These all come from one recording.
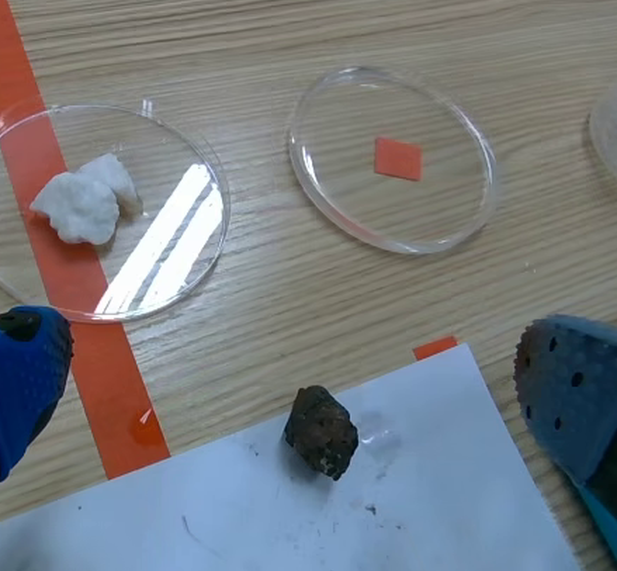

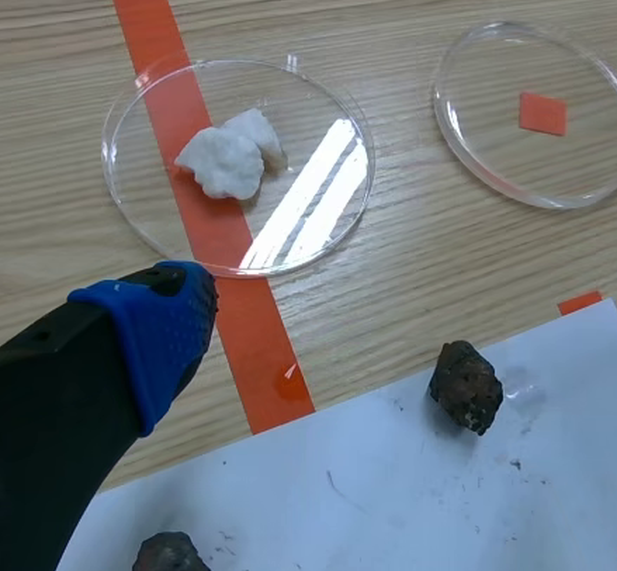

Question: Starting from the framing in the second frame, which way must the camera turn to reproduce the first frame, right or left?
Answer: Right.

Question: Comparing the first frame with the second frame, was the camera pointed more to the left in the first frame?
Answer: No.

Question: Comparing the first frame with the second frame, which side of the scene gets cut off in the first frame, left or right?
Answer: Left.

